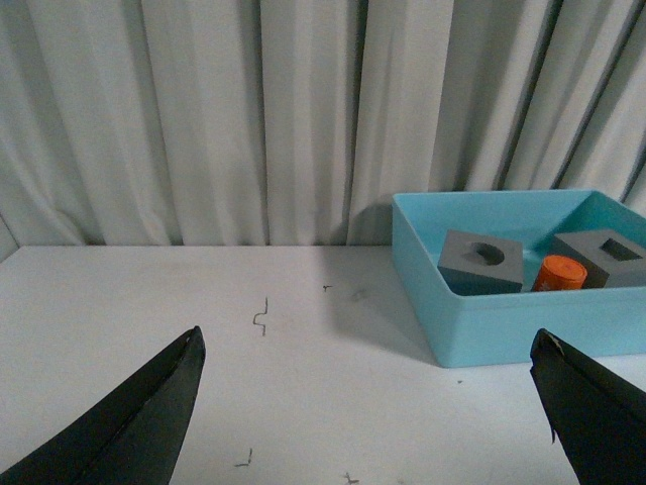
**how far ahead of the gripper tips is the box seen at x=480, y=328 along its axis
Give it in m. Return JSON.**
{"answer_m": 0.223}

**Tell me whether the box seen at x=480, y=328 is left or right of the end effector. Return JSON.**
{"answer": "right"}

